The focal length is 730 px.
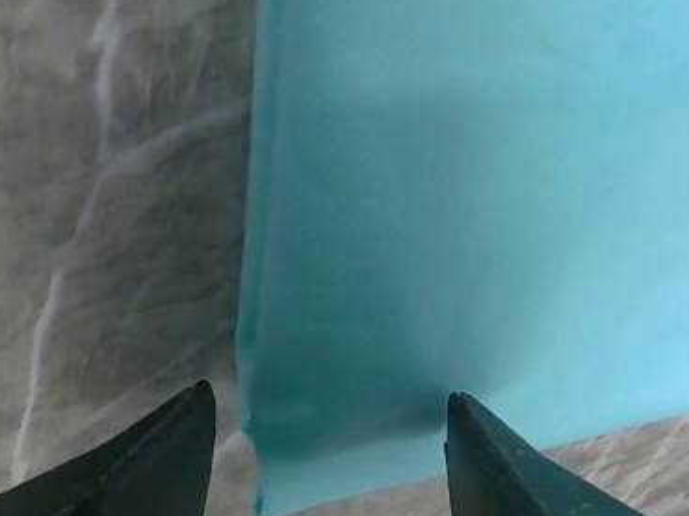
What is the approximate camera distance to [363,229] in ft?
0.470

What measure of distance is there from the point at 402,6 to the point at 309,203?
3.8cm

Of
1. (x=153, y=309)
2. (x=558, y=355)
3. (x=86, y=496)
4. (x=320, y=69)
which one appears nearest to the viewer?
(x=86, y=496)

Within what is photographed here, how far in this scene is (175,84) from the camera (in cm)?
13.1

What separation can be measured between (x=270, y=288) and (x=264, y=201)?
1.7cm

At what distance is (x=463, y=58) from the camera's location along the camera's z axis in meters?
0.135

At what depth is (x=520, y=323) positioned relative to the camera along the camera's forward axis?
0.549 feet

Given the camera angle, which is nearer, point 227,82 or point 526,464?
point 526,464

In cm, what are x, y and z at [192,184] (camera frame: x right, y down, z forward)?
(-2.9, -1.4, 14.0)

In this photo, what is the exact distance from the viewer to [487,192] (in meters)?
0.149

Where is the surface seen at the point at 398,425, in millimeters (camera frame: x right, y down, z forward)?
(13, 39, 168)

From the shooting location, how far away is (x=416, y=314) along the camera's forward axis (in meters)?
0.156

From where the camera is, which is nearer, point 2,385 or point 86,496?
point 86,496

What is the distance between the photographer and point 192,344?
0.156m

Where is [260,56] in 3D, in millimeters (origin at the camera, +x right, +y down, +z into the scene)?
(-15, -35, 131)

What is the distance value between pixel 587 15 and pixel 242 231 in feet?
0.257

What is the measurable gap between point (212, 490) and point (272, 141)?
9.2 cm

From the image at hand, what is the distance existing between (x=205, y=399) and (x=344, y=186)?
50 mm

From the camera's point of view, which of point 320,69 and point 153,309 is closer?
point 320,69

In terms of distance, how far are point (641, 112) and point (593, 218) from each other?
24 mm

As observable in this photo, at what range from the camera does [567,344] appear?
0.176 m

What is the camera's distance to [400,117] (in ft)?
0.446

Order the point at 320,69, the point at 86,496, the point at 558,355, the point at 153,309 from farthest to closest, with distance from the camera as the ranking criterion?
the point at 558,355 → the point at 153,309 → the point at 320,69 → the point at 86,496
